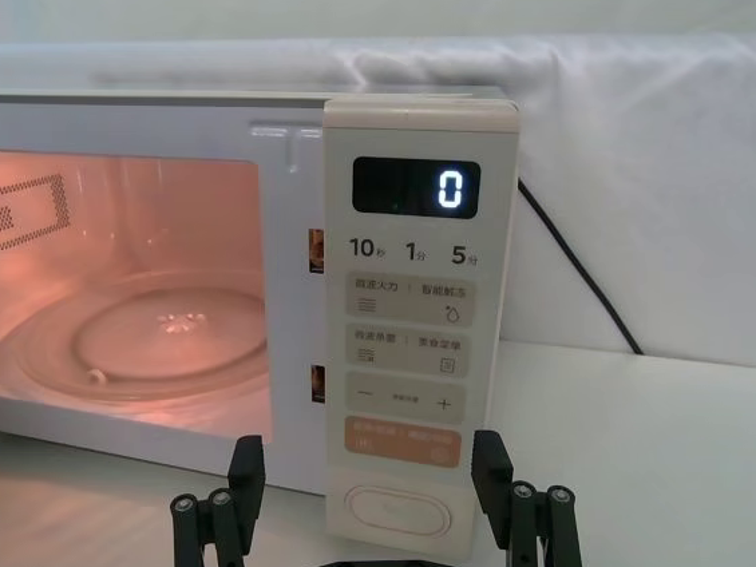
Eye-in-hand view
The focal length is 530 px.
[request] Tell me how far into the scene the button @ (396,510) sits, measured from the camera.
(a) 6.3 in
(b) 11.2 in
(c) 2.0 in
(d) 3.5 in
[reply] (b) 11.2 in
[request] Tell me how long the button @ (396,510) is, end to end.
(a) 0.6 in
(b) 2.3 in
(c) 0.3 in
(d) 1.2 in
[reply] (b) 2.3 in
